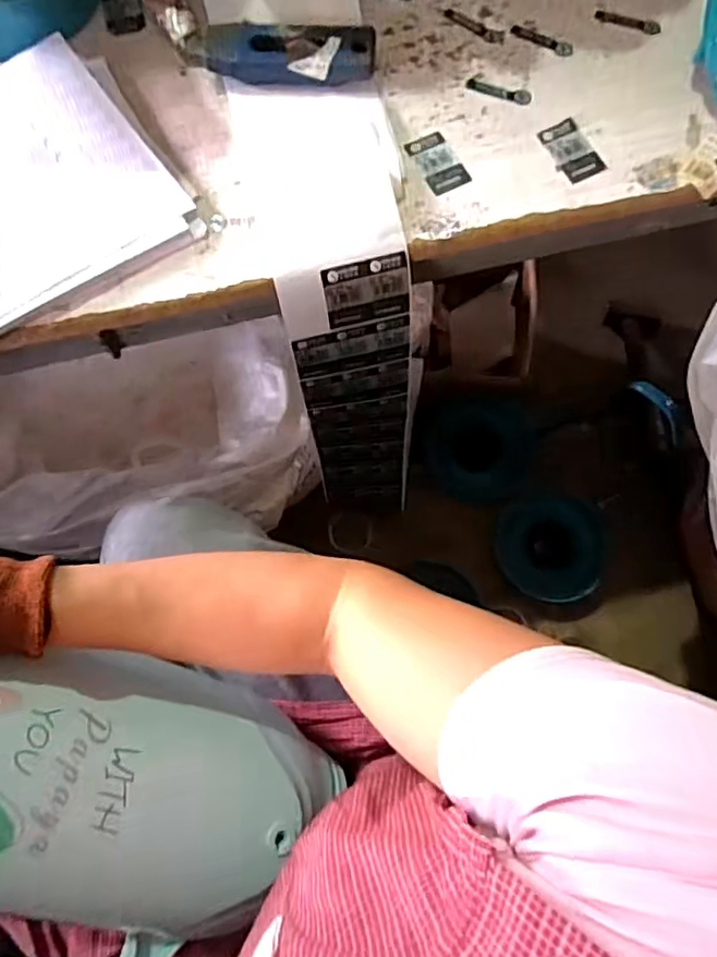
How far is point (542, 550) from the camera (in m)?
0.92
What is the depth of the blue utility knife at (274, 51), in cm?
51.5
